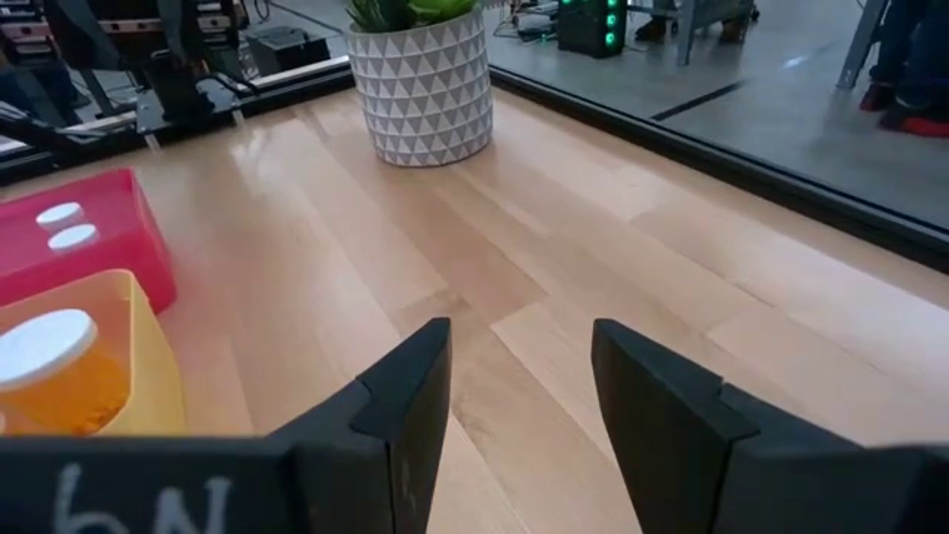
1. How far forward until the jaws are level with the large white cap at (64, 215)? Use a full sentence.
The remaining forward travel before the fingers are even with the large white cap at (64, 215) is 8.9 in.
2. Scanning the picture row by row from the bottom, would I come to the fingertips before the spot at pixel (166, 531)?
No.
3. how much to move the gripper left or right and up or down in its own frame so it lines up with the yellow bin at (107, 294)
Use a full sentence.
The gripper should go 8.5 in to the left and 2.1 in down.
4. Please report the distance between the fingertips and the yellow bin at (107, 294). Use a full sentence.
Distance from the claw tips to the yellow bin at (107, 294) is estimated at 10.5 in.
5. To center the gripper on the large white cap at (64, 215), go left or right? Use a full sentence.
Relative to my fingers, the large white cap at (64, 215) is on my left.
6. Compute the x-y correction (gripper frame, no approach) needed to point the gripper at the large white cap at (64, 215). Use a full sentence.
It's 11.7 in to the left and 1.1 in down in the gripper's frame.
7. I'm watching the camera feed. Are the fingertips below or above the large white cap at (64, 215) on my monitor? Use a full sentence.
In the photo, the fingertips are below the large white cap at (64, 215).
